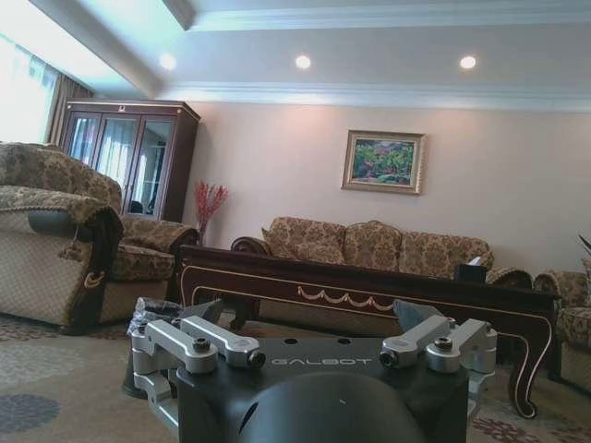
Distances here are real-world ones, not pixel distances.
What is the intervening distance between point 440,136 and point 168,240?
2.82 meters

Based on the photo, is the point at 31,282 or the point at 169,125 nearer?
the point at 31,282

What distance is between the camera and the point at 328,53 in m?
3.38

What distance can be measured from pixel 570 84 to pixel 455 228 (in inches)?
66.45

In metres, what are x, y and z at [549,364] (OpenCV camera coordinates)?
(1.569, 0.848, 2.164)

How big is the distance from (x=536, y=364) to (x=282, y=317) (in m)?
1.75

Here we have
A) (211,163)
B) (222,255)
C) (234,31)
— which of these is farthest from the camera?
(211,163)

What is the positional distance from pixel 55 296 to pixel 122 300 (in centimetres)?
36.8

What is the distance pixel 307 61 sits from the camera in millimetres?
3561

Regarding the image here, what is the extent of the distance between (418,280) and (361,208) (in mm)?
2247

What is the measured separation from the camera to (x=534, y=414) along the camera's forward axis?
140.0cm

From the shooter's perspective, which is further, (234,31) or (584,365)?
(234,31)

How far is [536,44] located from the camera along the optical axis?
2.87 meters

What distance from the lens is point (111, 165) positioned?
13.118 feet

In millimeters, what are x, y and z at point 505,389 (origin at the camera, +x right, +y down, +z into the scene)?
(1063, 817, 1770)

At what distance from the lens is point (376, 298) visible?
1.58 meters

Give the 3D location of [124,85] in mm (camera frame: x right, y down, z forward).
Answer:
(-1939, -1621, 4176)

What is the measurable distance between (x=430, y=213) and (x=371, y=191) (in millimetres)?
617

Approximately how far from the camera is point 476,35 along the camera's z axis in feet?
9.39

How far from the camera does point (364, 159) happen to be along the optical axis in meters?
3.77

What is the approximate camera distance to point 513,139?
3.49 metres

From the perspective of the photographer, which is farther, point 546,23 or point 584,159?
point 584,159

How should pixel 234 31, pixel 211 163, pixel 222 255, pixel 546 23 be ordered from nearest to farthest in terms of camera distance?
1. pixel 222 255
2. pixel 546 23
3. pixel 234 31
4. pixel 211 163
